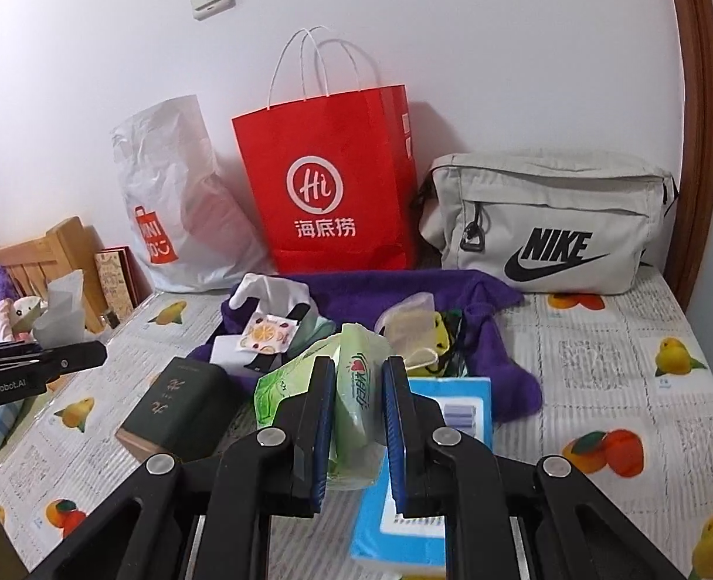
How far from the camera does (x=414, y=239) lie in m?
0.534

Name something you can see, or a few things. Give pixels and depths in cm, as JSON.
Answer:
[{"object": "green tissue pack", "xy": [351, 393], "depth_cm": 11.5}]

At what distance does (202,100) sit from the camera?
573 mm

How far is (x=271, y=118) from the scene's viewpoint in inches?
17.56

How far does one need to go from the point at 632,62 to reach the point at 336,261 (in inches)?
22.82

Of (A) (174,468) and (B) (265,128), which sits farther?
(B) (265,128)

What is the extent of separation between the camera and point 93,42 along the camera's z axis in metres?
0.538

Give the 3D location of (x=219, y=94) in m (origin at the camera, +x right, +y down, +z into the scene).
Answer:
(-0.254, -0.357, 0.561)

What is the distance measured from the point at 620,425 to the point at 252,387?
0.372m

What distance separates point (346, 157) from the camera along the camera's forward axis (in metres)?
0.446

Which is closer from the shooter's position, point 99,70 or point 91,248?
point 99,70

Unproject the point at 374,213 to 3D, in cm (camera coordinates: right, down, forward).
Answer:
(2.4, -10.3, 47.9)

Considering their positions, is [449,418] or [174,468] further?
[449,418]

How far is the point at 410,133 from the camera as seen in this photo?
49.7 centimetres

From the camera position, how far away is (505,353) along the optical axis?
0.350 metres

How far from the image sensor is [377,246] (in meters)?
0.506

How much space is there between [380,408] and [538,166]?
41.0 cm

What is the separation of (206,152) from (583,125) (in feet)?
1.930
